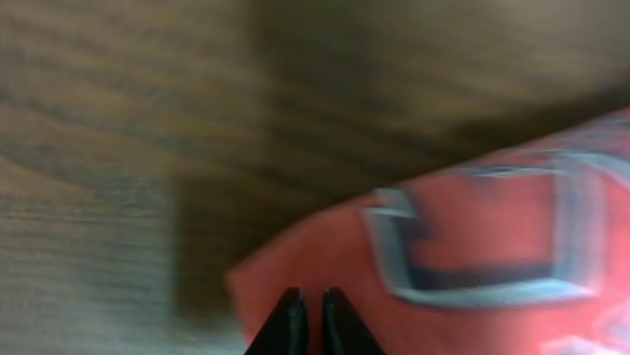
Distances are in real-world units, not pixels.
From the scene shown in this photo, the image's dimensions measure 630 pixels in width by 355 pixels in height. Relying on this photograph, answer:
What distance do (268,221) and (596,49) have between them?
175 mm

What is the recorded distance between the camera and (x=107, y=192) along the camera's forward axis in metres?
0.115

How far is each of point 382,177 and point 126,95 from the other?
9.6 centimetres

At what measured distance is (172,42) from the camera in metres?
0.124

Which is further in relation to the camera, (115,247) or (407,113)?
(407,113)

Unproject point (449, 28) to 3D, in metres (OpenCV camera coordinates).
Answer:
(0.057, -0.064, 0.150)

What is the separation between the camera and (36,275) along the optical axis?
0.109 meters

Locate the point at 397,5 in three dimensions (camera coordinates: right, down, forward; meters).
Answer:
(0.034, -0.071, 0.145)

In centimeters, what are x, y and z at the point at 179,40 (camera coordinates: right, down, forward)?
(-4.8, -4.9, 12.5)

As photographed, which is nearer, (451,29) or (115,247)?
(115,247)

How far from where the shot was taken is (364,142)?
0.137 metres

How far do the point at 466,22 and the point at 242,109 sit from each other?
10.4 cm

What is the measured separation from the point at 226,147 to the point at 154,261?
46 millimetres

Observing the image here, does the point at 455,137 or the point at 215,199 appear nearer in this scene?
the point at 215,199

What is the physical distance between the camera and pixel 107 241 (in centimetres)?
11.4

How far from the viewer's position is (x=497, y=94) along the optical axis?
0.152m

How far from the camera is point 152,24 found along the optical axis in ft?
0.403

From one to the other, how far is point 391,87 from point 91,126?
110mm

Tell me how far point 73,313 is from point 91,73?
7.9 centimetres

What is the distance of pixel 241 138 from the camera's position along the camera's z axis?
12.6 centimetres

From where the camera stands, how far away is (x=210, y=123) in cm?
12.5
